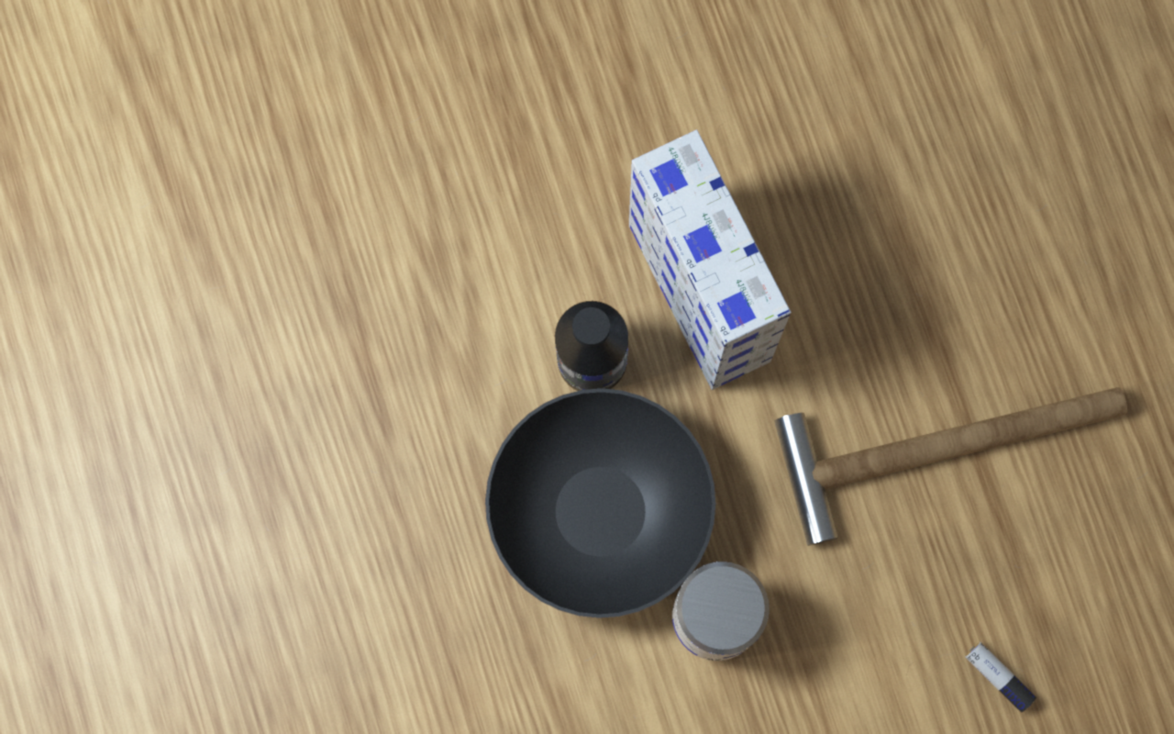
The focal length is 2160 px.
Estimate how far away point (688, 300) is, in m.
1.745
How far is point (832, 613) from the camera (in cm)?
183.0
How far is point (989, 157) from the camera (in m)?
1.901
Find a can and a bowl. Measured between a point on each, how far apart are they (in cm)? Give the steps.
Can: at (720, 611), depth ≈ 172.2 cm
Bowl: at (600, 503), depth ≈ 184.5 cm
Difference across the image ≈ 12.3 cm
Depth difference = 184.5 − 172.2 = 12.3 cm
Distance = √(difference across the image² + depth difference²) = √(12.3² + 12.3²) = 17.4 cm
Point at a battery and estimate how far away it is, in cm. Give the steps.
Position in the image: (1001, 677)
Opposite edges: (971, 647), (1029, 705)
Size in the image = √((1029 − 971)² + (705 − 647)²) = 82 px
Physical size ≈ 6.7 cm
Depth = focal length × physical size / size in the image = 2160 × 6.7 / 82 = 176.5 cm
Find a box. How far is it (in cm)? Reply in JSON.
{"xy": [705, 260], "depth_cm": 167.1}
